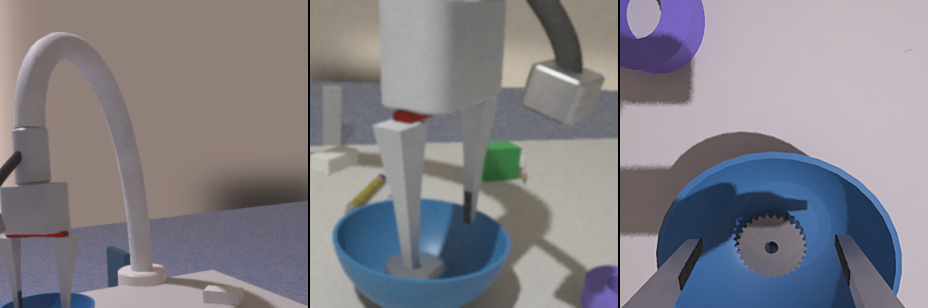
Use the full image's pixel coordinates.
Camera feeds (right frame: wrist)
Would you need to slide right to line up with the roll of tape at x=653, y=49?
nope
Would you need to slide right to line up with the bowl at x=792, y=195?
yep
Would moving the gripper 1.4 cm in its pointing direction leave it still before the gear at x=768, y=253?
yep
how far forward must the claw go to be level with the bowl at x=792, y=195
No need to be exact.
0.04 m
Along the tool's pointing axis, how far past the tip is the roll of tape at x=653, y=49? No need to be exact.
0.03 m
